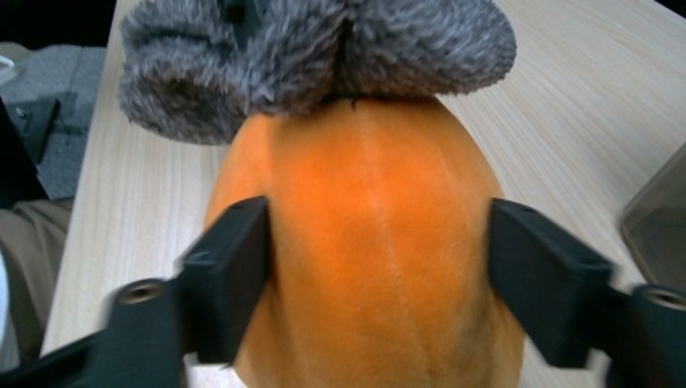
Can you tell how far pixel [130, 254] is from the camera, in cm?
18.8
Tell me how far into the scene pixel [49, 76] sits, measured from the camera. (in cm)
129.9
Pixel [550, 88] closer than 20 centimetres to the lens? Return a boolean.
False
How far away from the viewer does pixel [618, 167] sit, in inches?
9.7
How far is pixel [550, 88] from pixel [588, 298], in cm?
29.6
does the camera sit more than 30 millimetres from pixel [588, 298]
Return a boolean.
True
